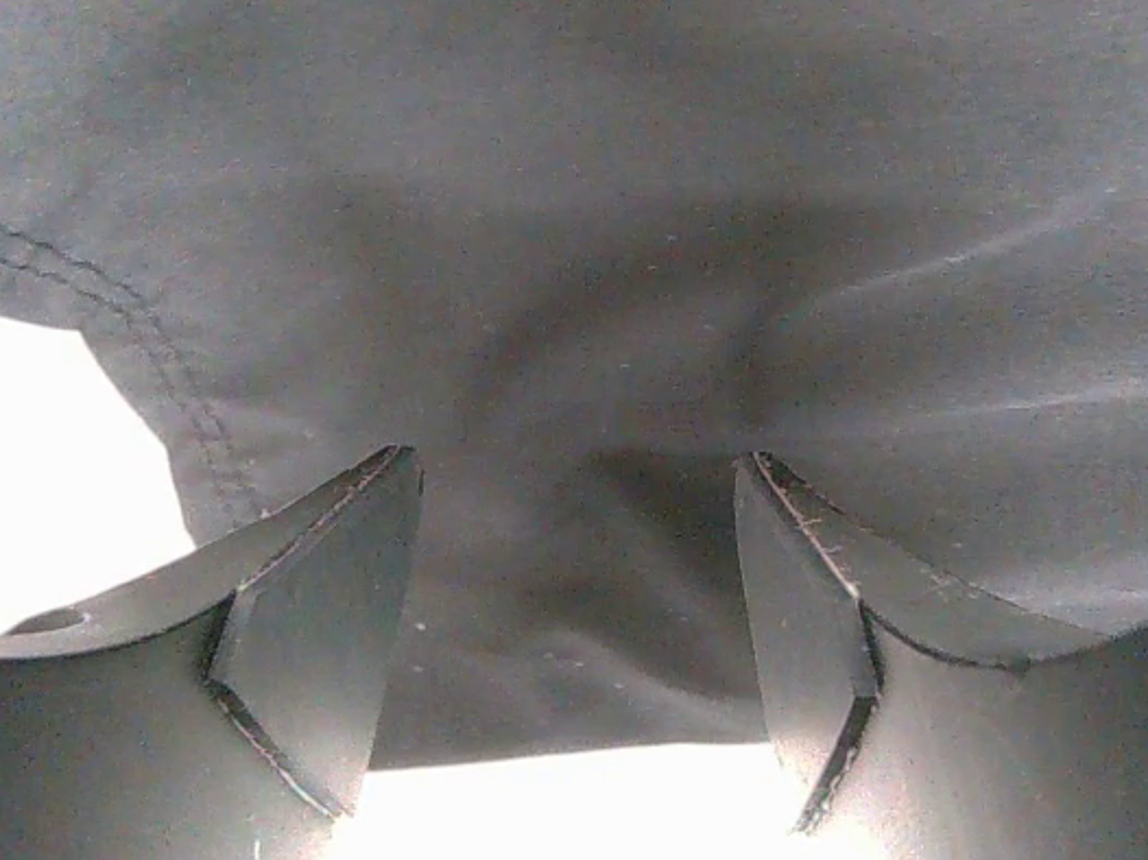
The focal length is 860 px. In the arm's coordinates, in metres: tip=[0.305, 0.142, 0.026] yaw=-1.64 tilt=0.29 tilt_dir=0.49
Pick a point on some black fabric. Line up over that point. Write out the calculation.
Black fabric: pixel (583, 169)
Spot straight below the gripper: (578, 447)
Gap right in the picture ≈ 0.002 m
Gap up in the picture ≈ 0.052 m
Picture right, in the arm's axes = (cos(yaw), sin(yaw)) = (cos(-1.64), sin(-1.64)) = (-0.069, -0.998)
Picture up, in the arm's axes = (-sin(yaw), cos(yaw)) = (0.998, -0.069)
Move = gap right × picture right + gap up × picture up = 0.002 × (-0.069, -0.998) + 0.052 × (0.998, -0.069) = (0.052, -0.006) m
New position = tip + move = (0.305, 0.142) + (0.052, -0.006) = (0.357, 0.136) m
Distance to move = √(0.052² + (-0.006)²) = 0.052 m
Already lined up (within 0.02 m)? 0.052 ≥ 0.02, so no
